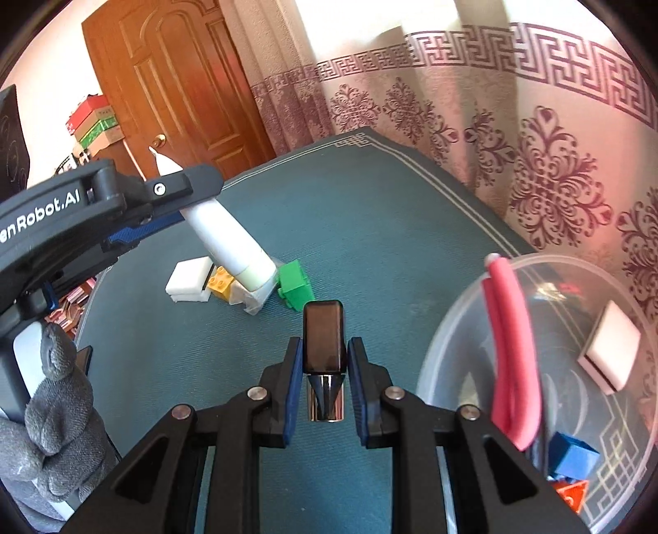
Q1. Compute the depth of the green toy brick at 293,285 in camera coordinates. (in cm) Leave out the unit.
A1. 20.3

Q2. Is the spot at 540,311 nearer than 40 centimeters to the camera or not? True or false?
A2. true

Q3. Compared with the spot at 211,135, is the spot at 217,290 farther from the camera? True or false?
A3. false

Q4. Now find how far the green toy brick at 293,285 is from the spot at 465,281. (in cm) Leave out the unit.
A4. 14.7

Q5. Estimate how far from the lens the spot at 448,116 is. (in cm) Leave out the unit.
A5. 23.7

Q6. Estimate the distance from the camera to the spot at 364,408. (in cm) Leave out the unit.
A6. 7.3

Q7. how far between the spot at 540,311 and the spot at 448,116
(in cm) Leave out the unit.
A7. 24.6

